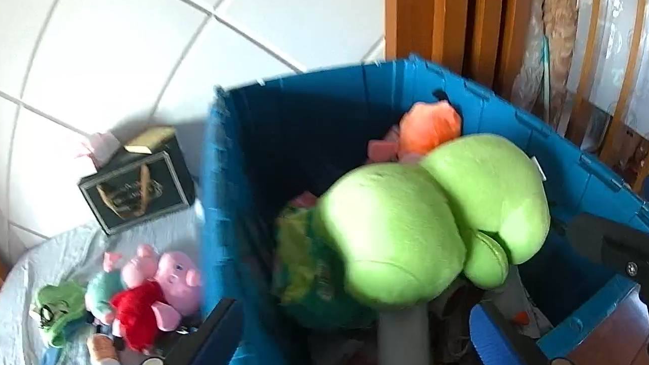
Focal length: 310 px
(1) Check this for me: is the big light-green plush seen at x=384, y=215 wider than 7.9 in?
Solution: no
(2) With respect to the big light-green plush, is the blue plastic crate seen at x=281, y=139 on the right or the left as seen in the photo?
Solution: left
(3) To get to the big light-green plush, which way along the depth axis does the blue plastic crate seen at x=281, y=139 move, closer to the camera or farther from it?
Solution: closer
